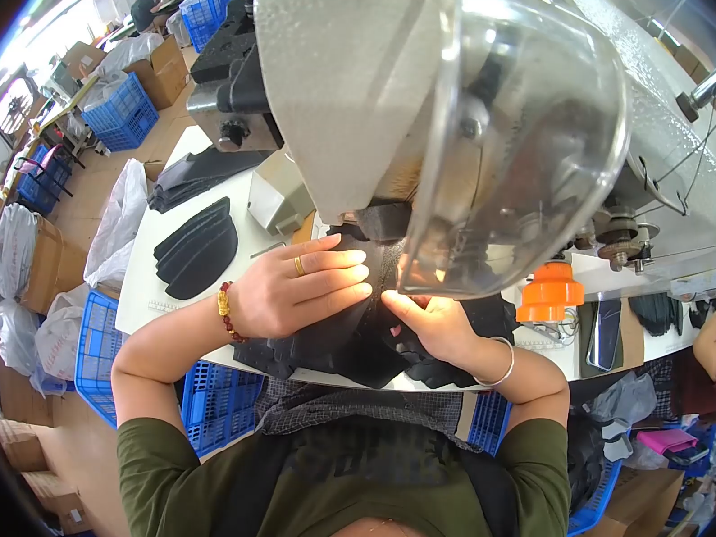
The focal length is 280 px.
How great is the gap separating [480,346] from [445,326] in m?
0.061

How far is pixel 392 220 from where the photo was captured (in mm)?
116

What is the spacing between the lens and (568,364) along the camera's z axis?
38.4 cm

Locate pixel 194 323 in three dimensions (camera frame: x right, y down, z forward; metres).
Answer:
(-0.169, 0.057, 0.246)

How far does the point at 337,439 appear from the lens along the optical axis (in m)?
0.259

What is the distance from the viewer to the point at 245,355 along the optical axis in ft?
1.324

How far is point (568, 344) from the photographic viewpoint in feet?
1.302

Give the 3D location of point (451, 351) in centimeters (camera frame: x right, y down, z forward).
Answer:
(8.9, 8.1, 24.9)

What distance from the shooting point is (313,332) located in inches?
9.77

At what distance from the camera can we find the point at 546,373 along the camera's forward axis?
0.298 meters

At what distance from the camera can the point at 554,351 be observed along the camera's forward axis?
39.7 cm

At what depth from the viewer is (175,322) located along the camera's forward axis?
0.803 feet

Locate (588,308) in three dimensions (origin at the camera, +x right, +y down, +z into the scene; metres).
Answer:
(0.452, 0.083, 0.402)
